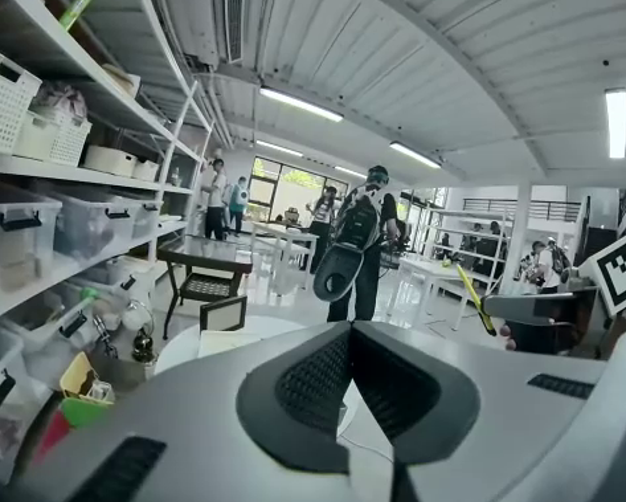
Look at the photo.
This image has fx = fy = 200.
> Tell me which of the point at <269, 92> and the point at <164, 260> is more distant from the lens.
The point at <269, 92>, I'd say.
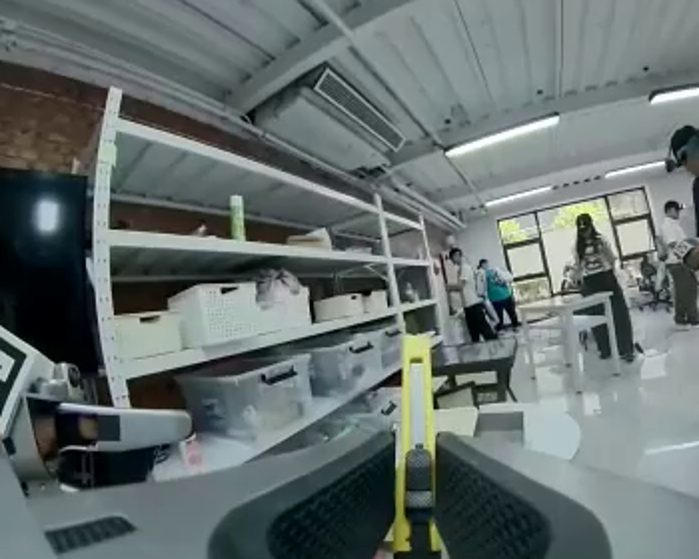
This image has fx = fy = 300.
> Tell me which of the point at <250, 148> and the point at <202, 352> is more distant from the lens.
The point at <250, 148>, I'd say.
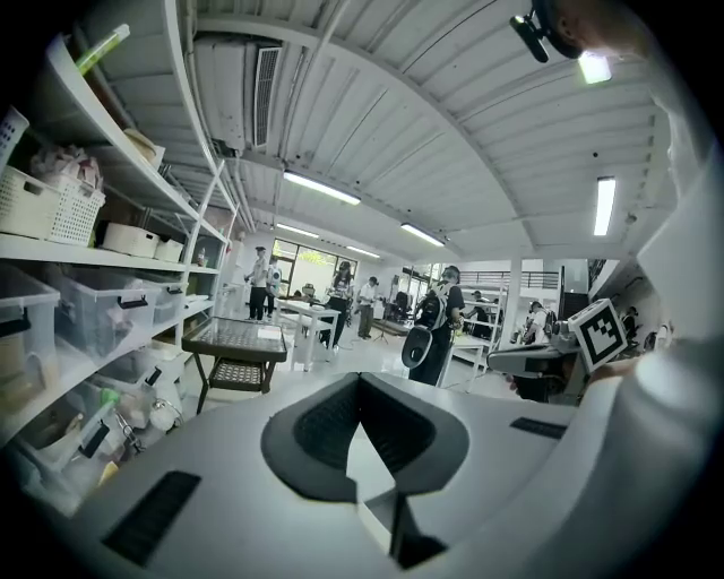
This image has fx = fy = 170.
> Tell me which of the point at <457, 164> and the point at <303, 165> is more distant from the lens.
The point at <303, 165>, I'd say.
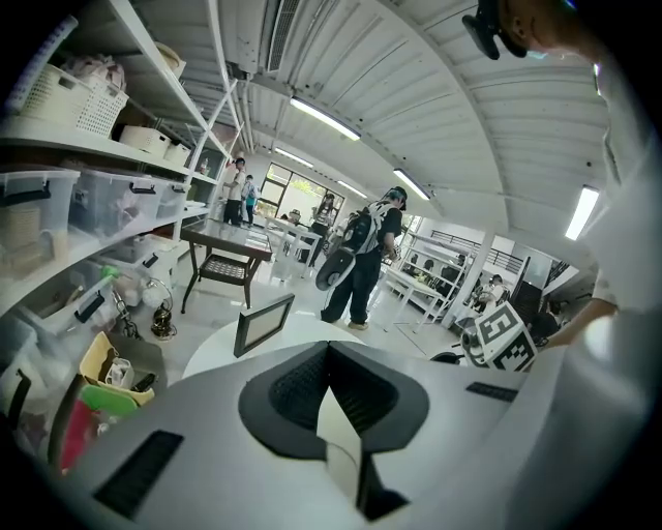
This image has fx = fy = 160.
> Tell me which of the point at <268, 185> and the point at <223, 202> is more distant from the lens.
The point at <268, 185>, I'd say.
